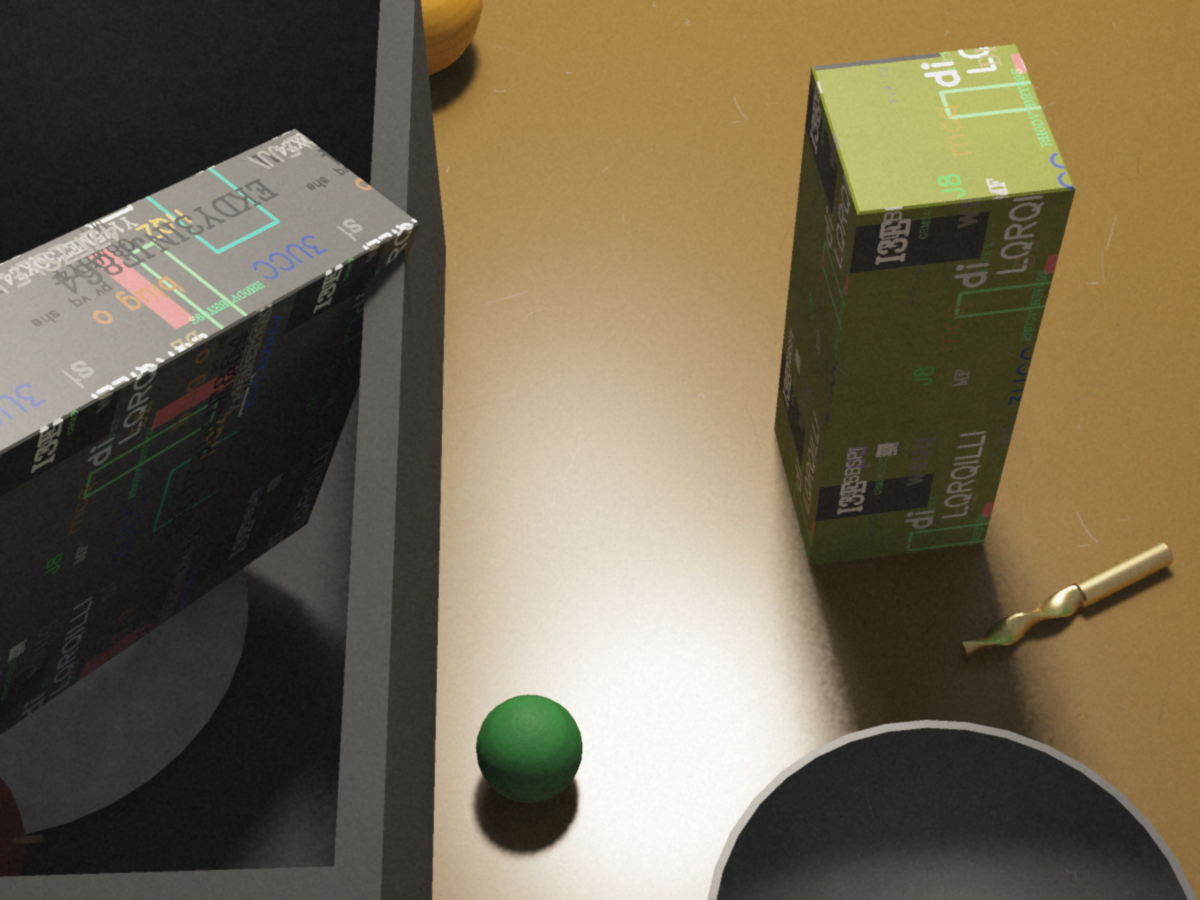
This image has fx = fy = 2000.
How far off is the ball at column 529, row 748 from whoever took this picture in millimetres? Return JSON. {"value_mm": 722}
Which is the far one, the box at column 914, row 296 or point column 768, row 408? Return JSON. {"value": "point column 768, row 408"}
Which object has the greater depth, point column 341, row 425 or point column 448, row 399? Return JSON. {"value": "point column 448, row 399"}
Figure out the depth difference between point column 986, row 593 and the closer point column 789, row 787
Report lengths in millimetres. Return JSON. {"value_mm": 107}
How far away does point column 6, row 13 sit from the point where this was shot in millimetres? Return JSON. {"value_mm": 785}
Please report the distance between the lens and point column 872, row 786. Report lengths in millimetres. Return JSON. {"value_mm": 718}
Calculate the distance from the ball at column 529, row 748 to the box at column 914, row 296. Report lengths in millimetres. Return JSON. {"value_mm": 212}
